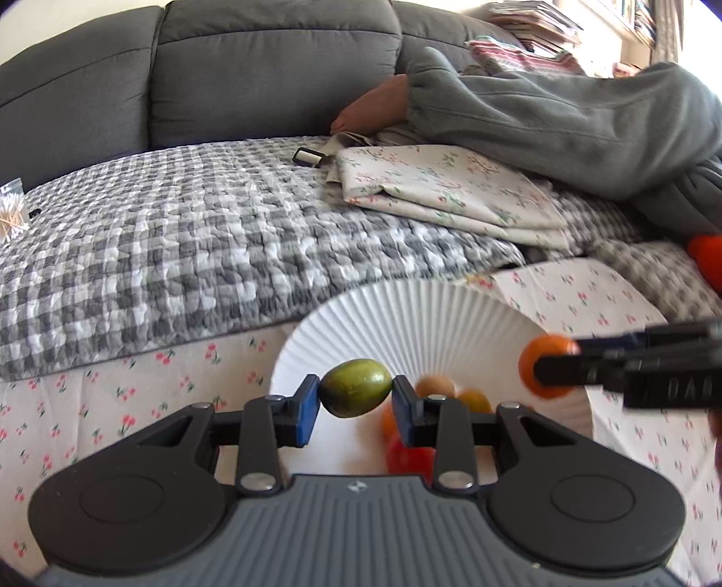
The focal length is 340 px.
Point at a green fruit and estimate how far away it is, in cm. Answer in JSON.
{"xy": [359, 384], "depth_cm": 13.6}
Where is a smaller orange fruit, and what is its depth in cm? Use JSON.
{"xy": [479, 400], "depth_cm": 20.2}
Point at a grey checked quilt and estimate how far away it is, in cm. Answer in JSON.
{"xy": [156, 249], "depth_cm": 26.4}
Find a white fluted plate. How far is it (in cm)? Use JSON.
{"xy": [419, 327], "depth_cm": 26.2}
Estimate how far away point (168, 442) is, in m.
0.073
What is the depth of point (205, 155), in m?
0.526
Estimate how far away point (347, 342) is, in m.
0.239
